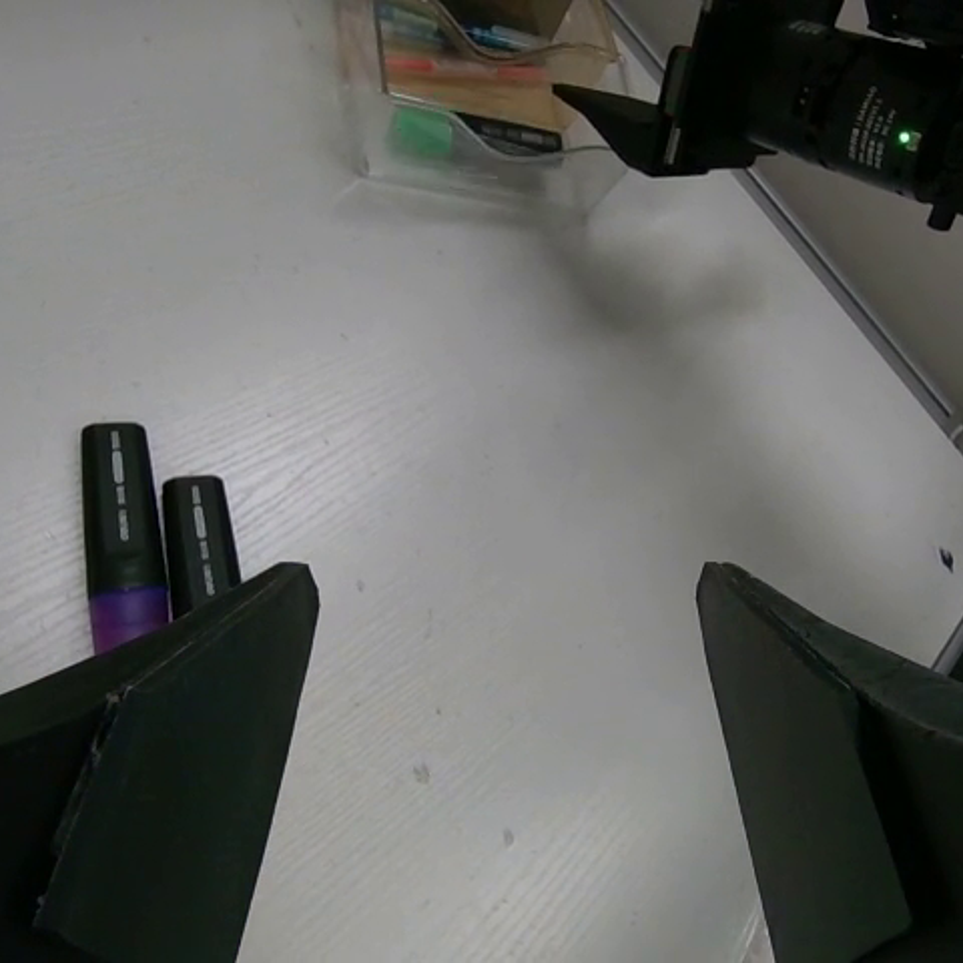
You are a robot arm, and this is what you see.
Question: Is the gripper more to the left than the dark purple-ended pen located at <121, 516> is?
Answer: no

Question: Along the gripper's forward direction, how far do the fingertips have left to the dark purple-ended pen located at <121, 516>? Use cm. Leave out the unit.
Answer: 10.1

